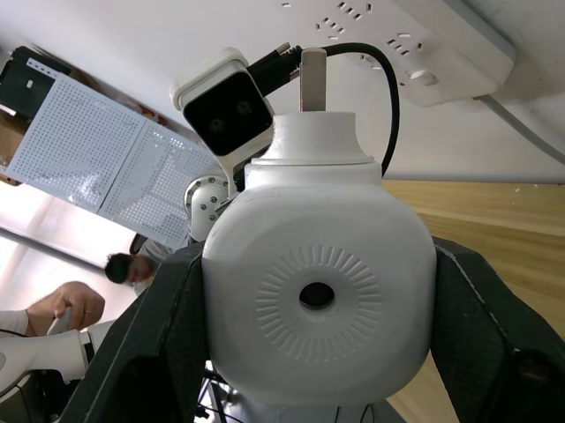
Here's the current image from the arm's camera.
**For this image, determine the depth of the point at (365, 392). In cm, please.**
8.4

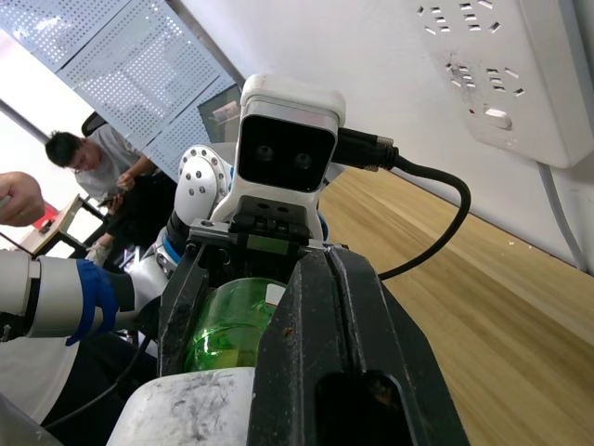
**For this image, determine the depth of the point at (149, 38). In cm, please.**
124.2

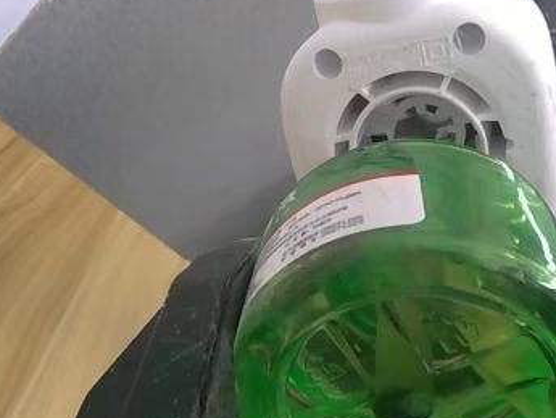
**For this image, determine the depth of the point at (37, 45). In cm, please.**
74.9

